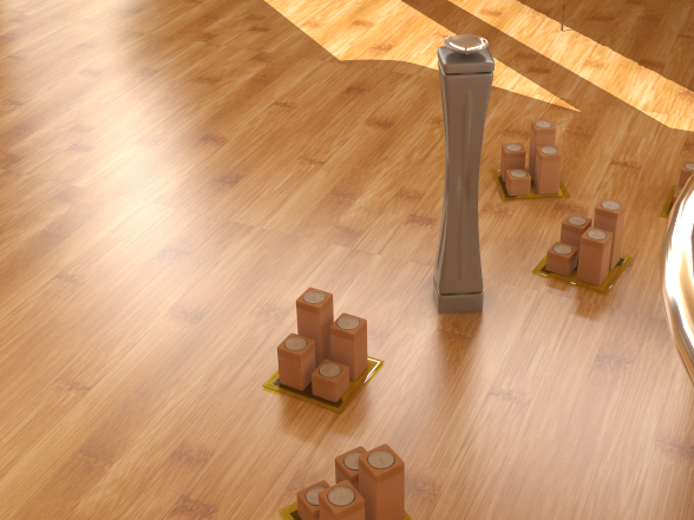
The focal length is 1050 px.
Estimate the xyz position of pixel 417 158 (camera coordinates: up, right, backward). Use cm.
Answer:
(22, 15, -230)

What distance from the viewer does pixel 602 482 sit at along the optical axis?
1461 millimetres

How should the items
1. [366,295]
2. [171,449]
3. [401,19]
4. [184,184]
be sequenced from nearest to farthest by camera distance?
[171,449]
[366,295]
[184,184]
[401,19]

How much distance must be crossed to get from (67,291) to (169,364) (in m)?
0.30

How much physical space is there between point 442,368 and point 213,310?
1.38 feet

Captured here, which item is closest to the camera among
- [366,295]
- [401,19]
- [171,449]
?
[171,449]

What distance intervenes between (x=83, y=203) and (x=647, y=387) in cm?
118

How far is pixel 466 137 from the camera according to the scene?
5.36ft

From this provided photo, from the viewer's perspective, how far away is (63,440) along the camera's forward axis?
1.56 m

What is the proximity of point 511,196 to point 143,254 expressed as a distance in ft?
2.45

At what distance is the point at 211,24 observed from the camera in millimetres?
3057

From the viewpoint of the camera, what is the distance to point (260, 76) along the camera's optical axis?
2.71m

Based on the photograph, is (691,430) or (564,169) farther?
(564,169)

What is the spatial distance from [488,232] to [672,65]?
101cm

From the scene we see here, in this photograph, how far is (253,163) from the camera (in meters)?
2.29

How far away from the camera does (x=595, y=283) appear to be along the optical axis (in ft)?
6.10

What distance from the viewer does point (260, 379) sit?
167 centimetres

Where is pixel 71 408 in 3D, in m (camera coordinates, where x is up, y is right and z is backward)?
(-0.23, -0.42, -1.62)

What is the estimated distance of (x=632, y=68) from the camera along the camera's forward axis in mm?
2697

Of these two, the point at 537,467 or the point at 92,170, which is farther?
the point at 92,170

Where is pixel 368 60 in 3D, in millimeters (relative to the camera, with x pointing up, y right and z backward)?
(536, 59, -2786)

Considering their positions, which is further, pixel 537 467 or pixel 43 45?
pixel 43 45

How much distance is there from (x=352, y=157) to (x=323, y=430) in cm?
89
